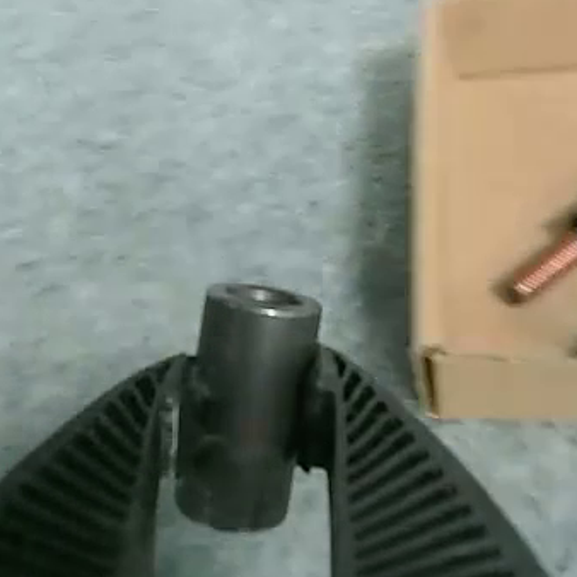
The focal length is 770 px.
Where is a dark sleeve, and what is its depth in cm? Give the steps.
Location: (248, 413)
Endpoints: (218, 528), (266, 287)
Size in the image = √((266 - 218)² + (528 - 287)²) = 246 px
Real size ≈ 3.9 cm
Depth = focal length × real size / size in the image = 770 × 3.9 / 246 = 12.2 cm
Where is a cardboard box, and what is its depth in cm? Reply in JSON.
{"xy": [524, 142], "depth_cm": 28.2}
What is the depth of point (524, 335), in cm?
23.2
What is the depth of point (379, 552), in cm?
8.6
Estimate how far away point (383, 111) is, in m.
0.310
